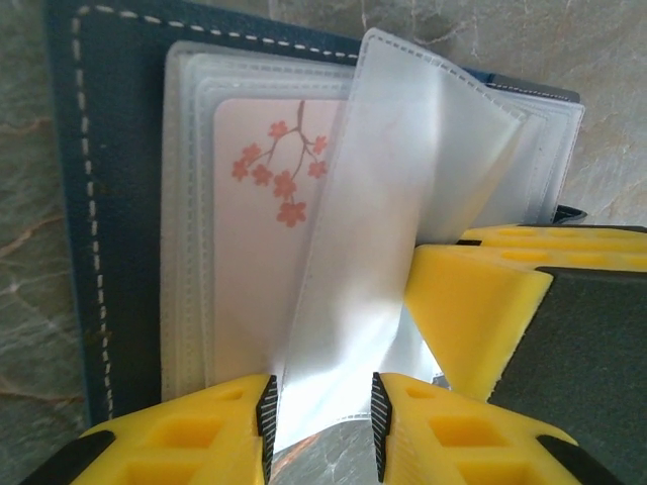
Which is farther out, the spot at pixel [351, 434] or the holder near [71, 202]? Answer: The spot at pixel [351, 434] sits farther back.
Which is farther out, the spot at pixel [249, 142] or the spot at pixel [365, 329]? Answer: The spot at pixel [365, 329] sits farther back.
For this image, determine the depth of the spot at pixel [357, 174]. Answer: Estimated at 8.3 centimeters.
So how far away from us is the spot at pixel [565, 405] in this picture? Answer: 7.9 centimeters from the camera.
